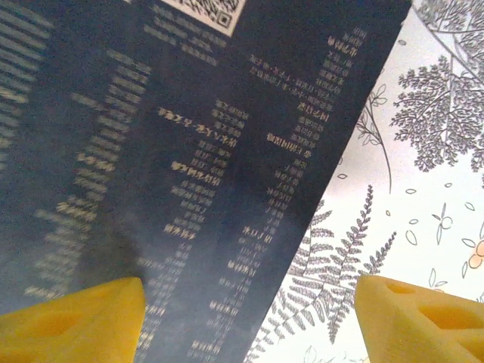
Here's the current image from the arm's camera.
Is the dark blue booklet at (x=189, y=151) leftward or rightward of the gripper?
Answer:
left
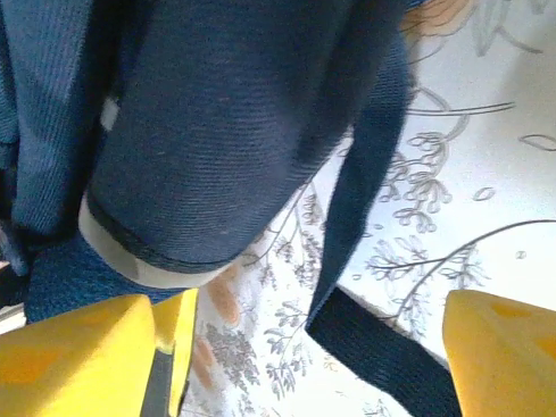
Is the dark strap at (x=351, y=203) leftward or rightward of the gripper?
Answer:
right
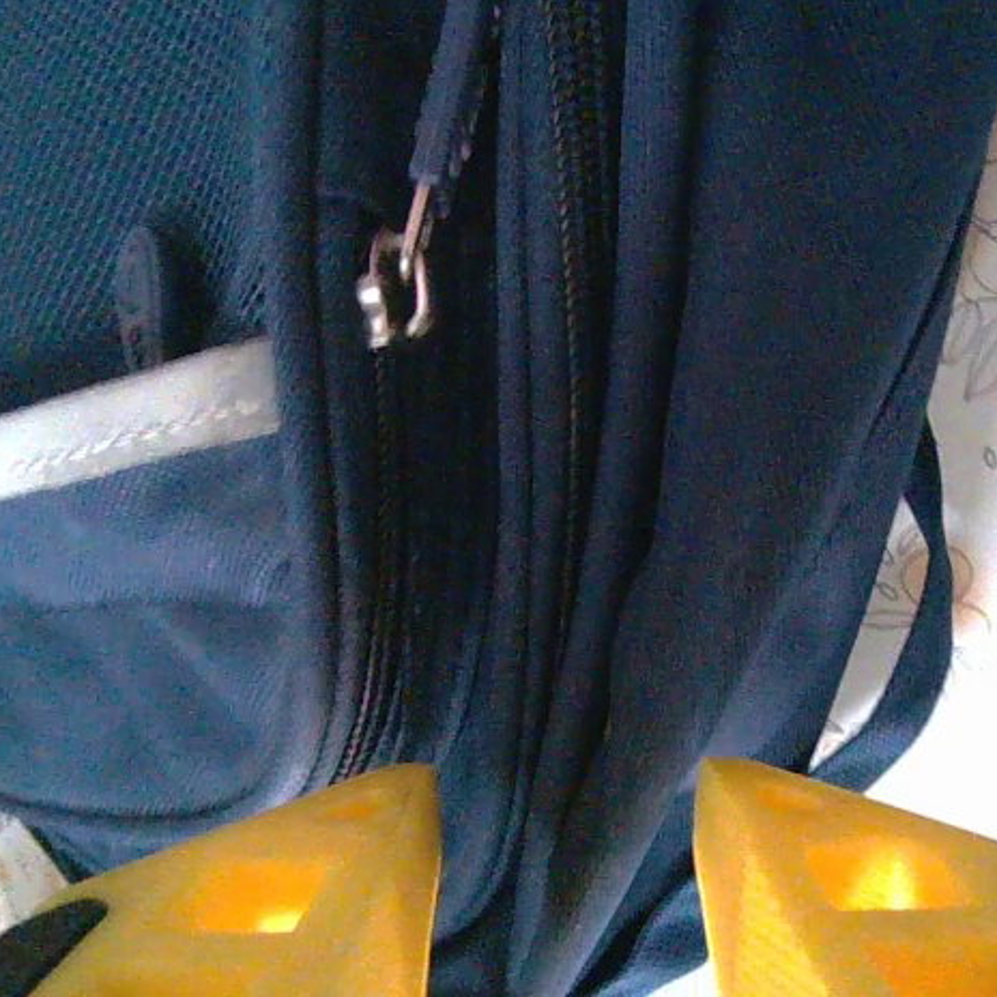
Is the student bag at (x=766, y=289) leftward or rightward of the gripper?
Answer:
right
